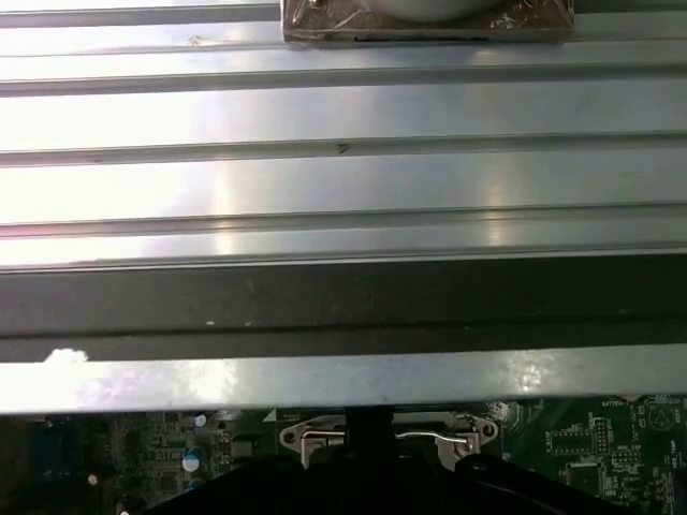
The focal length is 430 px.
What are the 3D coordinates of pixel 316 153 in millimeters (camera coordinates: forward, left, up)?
(238, 14, 60)

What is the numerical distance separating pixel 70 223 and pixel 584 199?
11.21 inches

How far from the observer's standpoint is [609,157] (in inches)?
9.32

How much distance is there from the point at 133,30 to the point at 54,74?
0.050m

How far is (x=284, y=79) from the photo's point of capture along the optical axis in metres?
0.235

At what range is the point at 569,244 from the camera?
23.2cm

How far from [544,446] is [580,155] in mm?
157

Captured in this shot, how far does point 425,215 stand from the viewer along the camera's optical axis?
23.7 centimetres

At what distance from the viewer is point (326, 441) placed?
19.7 centimetres

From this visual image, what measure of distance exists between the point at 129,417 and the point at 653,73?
331 millimetres

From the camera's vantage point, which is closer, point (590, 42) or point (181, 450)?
point (181, 450)

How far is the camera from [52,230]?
23.2 centimetres

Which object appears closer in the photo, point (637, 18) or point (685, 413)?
point (685, 413)

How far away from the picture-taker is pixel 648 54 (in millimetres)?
237

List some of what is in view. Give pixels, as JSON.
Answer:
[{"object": "case wall", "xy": [344, 302]}]

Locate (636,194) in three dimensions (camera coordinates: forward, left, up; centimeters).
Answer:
(23.6, -16.5, 3.8)

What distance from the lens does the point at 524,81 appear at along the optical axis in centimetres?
23.6
